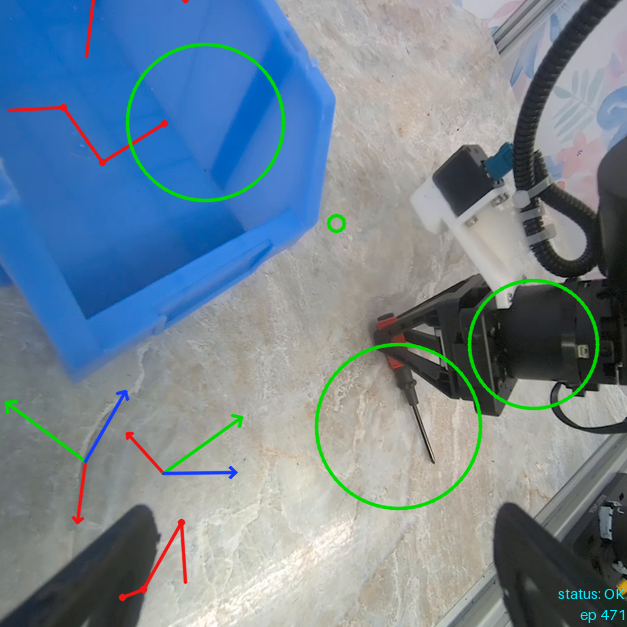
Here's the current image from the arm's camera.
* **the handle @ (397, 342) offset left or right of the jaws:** 6.0 centimeters to the right
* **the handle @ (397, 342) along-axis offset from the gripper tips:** 18.0 centimeters
